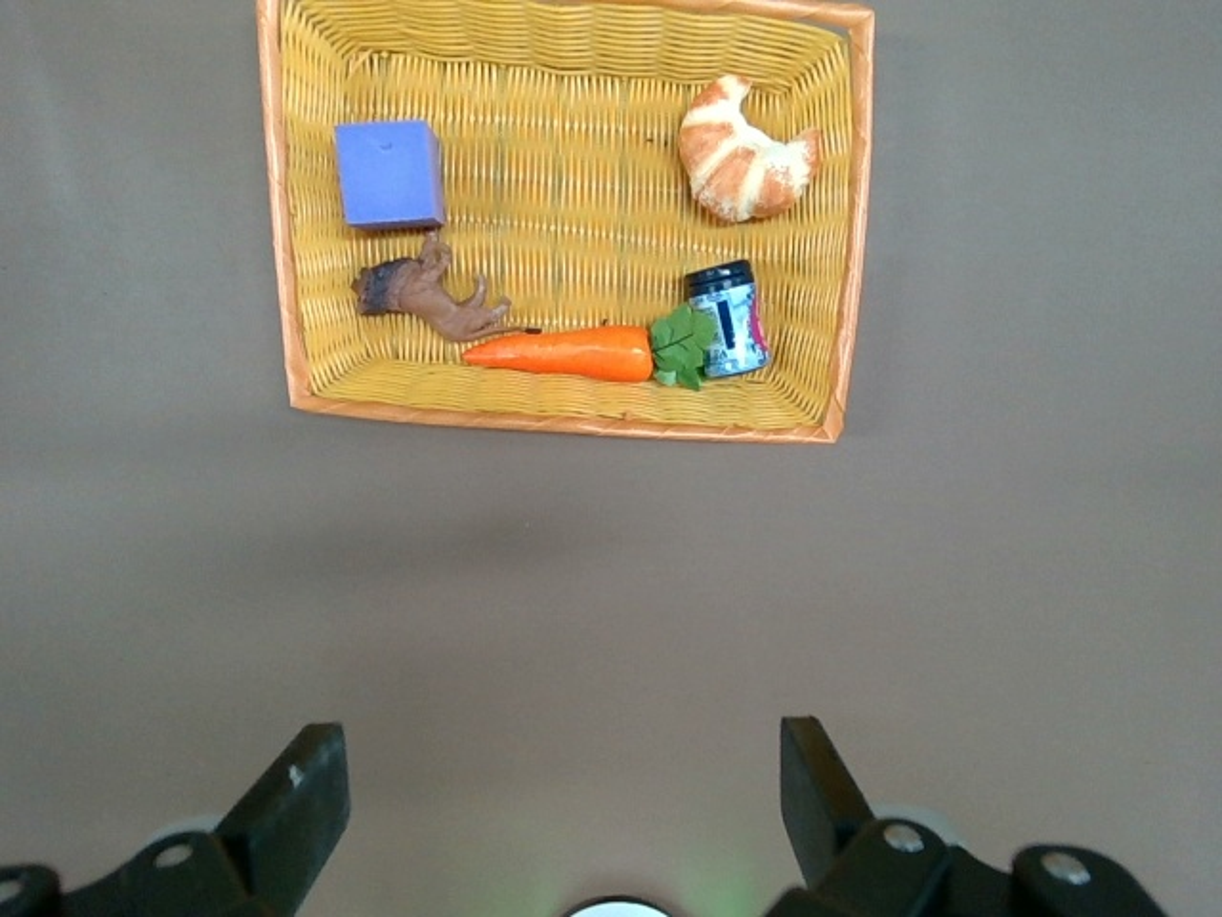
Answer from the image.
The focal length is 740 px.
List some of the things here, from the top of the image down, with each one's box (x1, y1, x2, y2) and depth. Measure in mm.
yellow wicker basket: [258, 0, 873, 441]; 536 mm
croissant: [678, 75, 821, 222]; 502 mm
blue box: [336, 120, 445, 229]; 484 mm
brown animal figurine: [351, 231, 521, 342]; 530 mm
blue jar: [685, 260, 769, 378]; 522 mm
orange carrot: [462, 325, 653, 382]; 543 mm

